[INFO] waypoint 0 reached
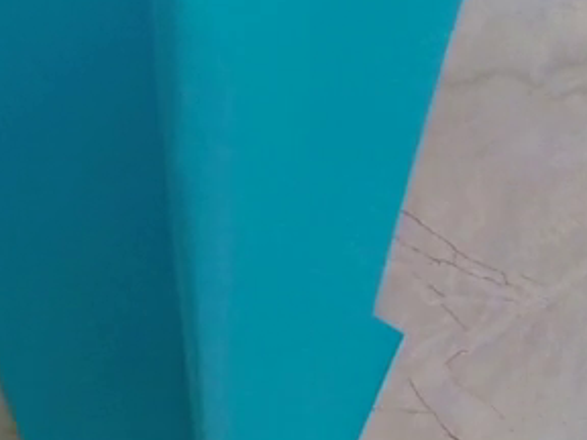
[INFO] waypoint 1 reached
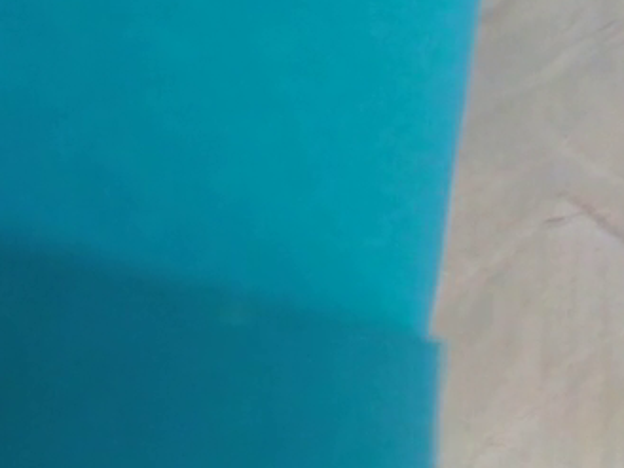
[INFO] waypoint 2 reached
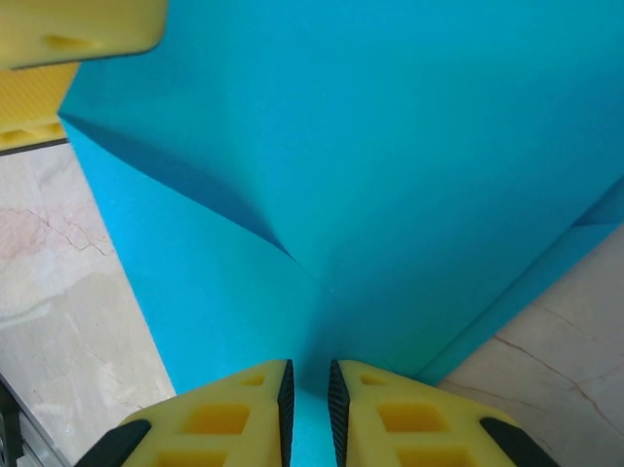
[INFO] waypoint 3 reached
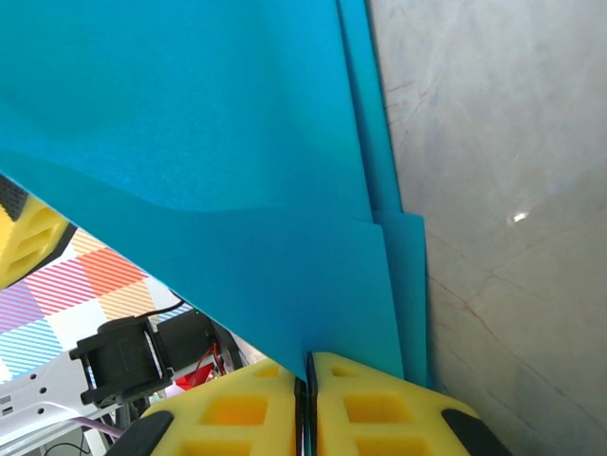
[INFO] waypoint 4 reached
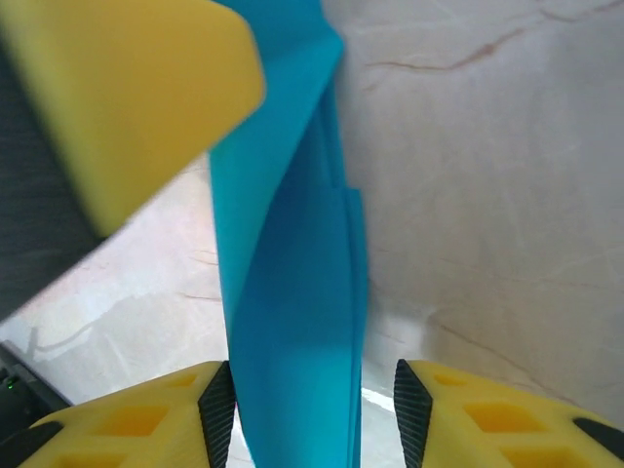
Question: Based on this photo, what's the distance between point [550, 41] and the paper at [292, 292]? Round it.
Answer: 3 inches

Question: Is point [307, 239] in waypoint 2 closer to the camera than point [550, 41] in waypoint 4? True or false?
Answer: false

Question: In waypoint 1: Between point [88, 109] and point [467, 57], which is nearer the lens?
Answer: point [88, 109]

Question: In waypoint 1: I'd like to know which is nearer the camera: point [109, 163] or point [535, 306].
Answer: point [109, 163]

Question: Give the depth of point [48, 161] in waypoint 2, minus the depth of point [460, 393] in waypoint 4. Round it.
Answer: 4 inches

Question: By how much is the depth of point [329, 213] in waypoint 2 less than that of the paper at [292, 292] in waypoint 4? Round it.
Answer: 1 inch

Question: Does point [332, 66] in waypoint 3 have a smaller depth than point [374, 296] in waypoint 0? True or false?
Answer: true

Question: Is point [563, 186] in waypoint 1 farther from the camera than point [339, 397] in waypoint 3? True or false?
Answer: true

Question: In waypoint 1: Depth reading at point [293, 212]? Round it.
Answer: 4 inches

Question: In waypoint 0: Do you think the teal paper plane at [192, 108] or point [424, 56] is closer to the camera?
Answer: the teal paper plane at [192, 108]

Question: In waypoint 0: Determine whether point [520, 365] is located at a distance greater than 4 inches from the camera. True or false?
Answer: true

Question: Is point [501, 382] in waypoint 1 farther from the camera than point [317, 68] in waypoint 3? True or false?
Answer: true

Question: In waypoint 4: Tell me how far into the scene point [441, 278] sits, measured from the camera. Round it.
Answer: 3 inches

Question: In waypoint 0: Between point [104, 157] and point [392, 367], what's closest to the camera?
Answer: point [104, 157]

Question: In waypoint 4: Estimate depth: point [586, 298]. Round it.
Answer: 3 inches

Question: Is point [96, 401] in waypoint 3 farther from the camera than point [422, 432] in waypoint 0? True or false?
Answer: true

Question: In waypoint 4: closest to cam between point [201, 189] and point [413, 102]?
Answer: point [413, 102]

